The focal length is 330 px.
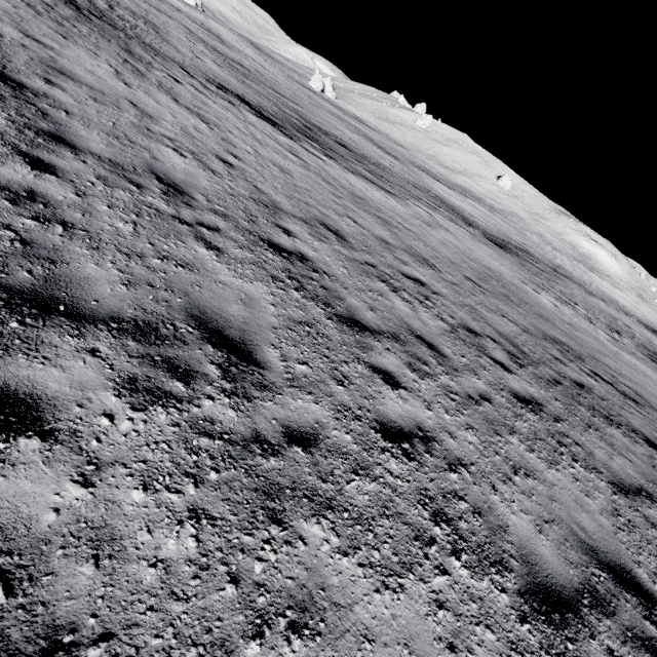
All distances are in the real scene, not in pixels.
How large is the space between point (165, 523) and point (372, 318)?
181 inches

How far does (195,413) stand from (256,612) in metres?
1.57

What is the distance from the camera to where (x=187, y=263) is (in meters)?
4.64

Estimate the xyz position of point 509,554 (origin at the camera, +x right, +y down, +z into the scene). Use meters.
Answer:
(1.98, 2.47, 3.58)

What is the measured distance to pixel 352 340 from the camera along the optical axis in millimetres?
5266

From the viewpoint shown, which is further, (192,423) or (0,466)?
(192,423)

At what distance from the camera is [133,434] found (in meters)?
2.62

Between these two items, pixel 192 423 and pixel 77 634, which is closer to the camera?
pixel 77 634

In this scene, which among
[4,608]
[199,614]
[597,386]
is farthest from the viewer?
[597,386]

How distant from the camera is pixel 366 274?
7.71 meters

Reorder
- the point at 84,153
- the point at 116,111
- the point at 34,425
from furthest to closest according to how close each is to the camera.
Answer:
the point at 116,111 → the point at 84,153 → the point at 34,425

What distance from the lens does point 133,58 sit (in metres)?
12.6

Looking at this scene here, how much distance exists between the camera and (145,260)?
4250mm

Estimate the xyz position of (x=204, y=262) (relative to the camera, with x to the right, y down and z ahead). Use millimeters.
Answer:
(-1833, -981, 4867)

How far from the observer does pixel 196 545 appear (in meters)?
2.29

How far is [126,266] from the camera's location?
13.1 feet

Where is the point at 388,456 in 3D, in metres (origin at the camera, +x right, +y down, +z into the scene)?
(0.69, 1.47, 3.79)

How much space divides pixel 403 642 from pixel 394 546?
0.65m

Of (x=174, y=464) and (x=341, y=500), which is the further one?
(x=341, y=500)

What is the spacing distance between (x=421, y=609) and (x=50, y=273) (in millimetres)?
4657

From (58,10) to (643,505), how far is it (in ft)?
73.6

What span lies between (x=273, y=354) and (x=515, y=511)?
3.64 metres

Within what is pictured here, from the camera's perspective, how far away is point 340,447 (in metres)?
3.55
